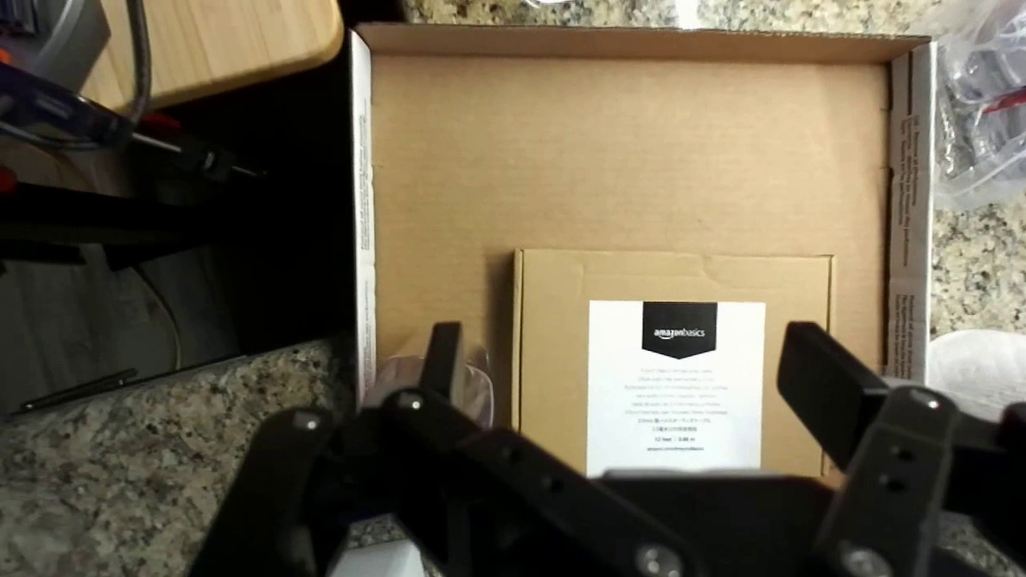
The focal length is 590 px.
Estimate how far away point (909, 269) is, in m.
0.43
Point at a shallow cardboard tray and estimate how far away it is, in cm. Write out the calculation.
Location: (641, 144)
Opposite edges: (356, 222), (929, 234)
Apparent size = √((929 - 356)² + (234 - 222)²) = 573 px
Actual size ≈ 40.6 cm
Depth = focal length × actual size / apparent size = 590 × 40.6 / 573 = 41.8 cm
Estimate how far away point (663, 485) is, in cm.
9.5
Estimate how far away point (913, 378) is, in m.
0.43
